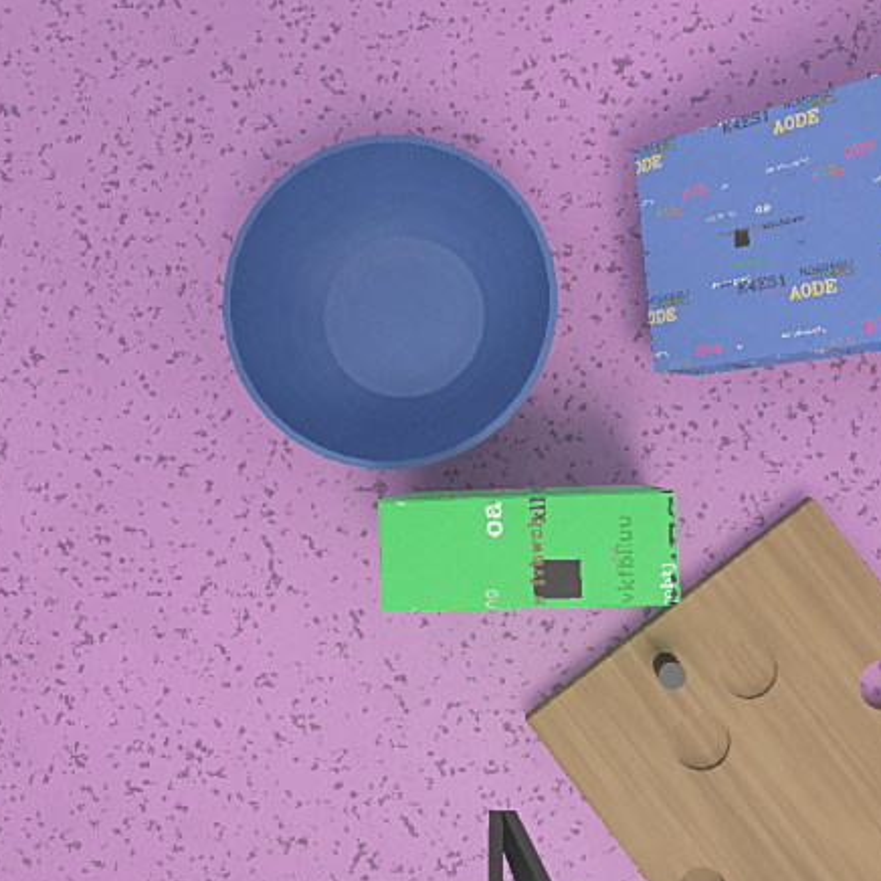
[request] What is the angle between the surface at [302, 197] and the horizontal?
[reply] 67°
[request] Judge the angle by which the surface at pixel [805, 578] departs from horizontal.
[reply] 0°
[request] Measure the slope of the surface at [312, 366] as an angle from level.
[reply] 44°
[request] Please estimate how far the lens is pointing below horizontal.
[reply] 84°
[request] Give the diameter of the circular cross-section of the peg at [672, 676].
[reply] 0.4 in
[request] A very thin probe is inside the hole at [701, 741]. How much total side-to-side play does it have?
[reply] 0.9 in
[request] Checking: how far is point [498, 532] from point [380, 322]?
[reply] 4.8 in
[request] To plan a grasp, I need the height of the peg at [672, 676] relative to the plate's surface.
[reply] 0.7 in
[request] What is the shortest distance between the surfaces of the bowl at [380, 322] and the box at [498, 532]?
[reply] 0.4 in
